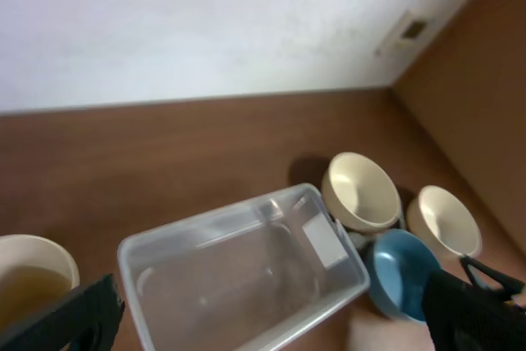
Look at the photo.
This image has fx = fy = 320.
Q: Which edge of the cup, left or right as the camera sees it, should a person grab to hold it at the end nearest the gripper?
A: right
Q: After a vertical flip of this frame, where would the cup appear: left or right?
A: left
